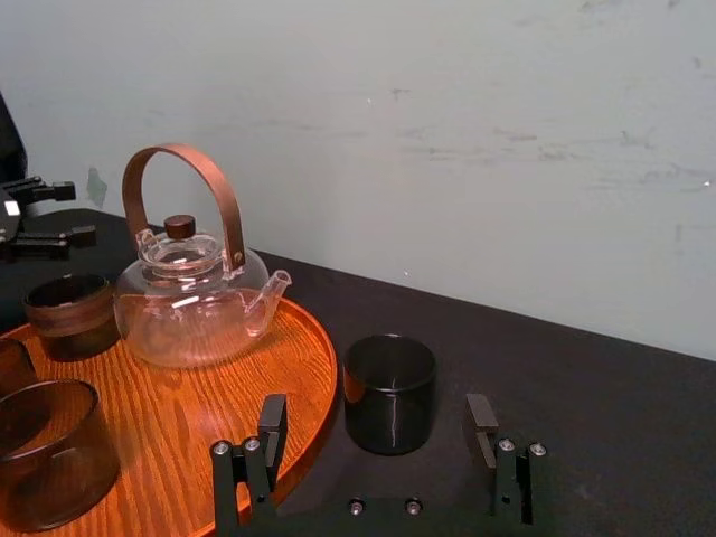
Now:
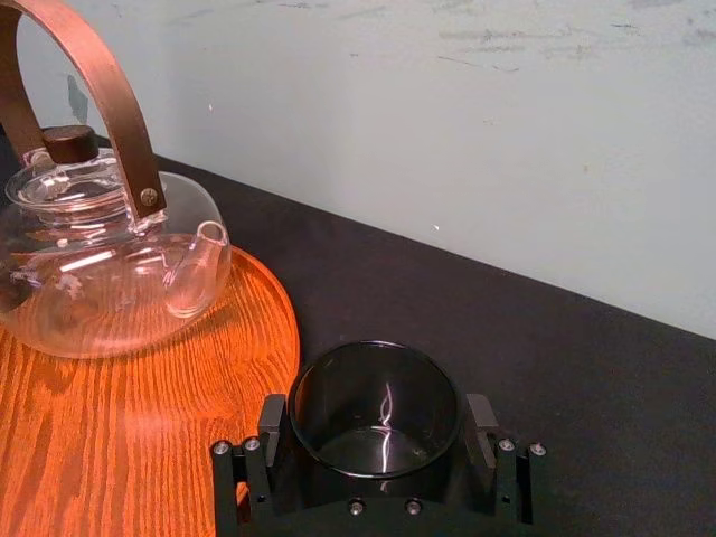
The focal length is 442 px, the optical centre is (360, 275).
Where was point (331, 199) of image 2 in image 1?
[327, 258]
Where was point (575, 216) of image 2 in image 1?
[497, 258]
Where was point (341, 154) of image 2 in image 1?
[335, 226]
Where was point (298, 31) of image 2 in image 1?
[303, 144]
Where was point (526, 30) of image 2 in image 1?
[455, 149]
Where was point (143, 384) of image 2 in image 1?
[232, 380]
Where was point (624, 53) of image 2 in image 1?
[511, 163]
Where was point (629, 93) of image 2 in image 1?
[517, 184]
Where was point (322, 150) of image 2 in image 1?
[320, 223]
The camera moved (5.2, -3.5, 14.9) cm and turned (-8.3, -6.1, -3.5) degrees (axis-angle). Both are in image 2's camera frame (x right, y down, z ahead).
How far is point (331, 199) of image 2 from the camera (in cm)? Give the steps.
In image 1: (327, 258)
Lens distortion: small
Corrected for the turn = (327, 258) rotated by (8.3, 6.1, 3.5) degrees = (377, 193)
Shift in x = 377 - 331 = 46 px
Pixels from centre = 377 - 360 = 17 px
Depth = (focal length * move right - pixels from centre * move ahead) / shift = (442 * 5.2 - 17 * 14.9) / 46 = (2298.4 - 253.3) / 46 = 2045.1 / 46 = 44.5 cm
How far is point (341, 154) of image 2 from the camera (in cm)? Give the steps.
In image 1: (335, 226)
Lens distortion: small
Corrected for the turn = (335, 226) rotated by (8.3, 6.1, 3.5) degrees = (387, 160)
Shift in x = 387 - 341 = 46 px
Pixels from centre = 387 - 360 = 27 px
Depth = (focal length * move right - pixels from centre * move ahead) / shift = (442 * 5.2 - 27 * 14.9) / 46 = (2298.4 - 402.3) / 46 = 1896.1 / 46 = 41.2 cm
